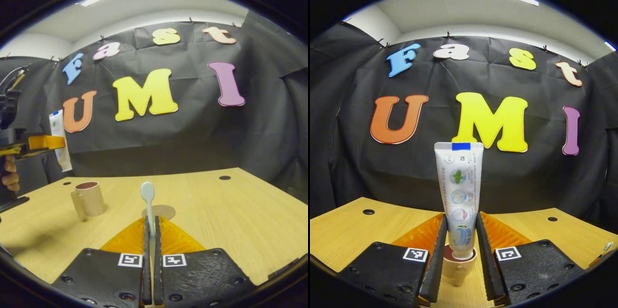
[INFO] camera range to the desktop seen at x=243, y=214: 23.6 cm
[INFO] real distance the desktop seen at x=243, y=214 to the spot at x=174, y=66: 83.7 cm
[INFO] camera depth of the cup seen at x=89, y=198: 29.6 cm
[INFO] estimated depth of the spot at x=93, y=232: 23.5 cm
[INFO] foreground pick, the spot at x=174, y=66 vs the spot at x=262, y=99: the spot at x=262, y=99
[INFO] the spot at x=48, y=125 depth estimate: 83.3 cm
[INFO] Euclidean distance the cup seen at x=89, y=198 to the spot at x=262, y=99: 90.0 cm
